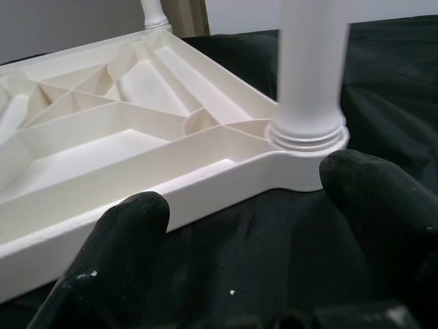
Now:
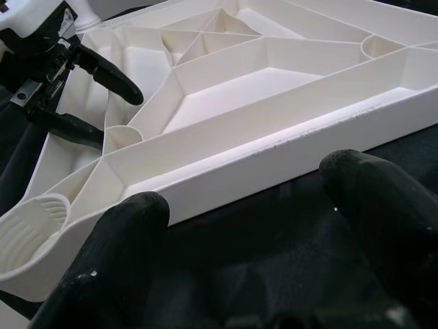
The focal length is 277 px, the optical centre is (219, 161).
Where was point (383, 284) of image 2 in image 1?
on the gripper
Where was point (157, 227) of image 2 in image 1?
on the gripper
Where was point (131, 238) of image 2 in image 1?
on the gripper
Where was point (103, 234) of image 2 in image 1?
on the gripper
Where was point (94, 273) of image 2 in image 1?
on the gripper
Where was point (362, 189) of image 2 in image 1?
on the gripper
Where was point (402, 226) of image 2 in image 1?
on the gripper
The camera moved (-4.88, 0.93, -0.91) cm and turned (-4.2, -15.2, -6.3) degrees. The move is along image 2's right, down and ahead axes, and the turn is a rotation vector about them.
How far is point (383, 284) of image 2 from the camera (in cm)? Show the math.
Same point in image 1: it moves with the camera, so can't triangulate
Depth by eye ≈ 7.0 cm
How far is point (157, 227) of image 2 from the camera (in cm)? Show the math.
Same point in image 1: it moves with the camera, so can't triangulate
Depth by eye ≈ 8.9 cm
